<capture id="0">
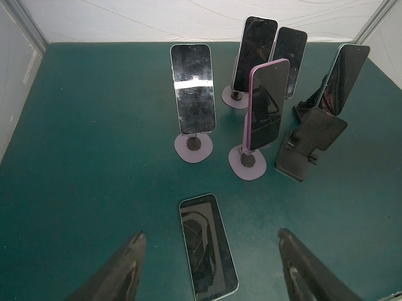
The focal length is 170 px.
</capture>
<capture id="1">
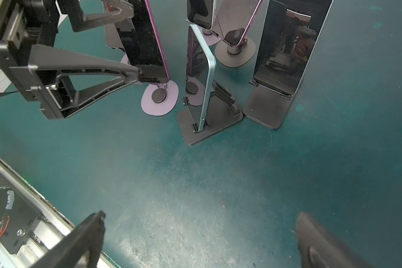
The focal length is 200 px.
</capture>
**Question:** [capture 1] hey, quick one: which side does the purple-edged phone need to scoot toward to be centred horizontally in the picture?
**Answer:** right

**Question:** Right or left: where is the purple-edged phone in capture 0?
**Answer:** right

